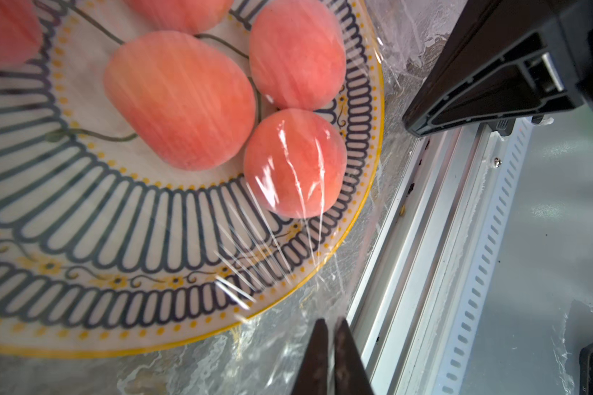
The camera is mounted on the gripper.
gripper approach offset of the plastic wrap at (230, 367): 18 mm
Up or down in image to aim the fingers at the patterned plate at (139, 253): Up
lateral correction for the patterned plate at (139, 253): Left
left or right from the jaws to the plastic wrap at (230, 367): Left
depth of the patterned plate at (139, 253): 104 mm
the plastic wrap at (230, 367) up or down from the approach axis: Down
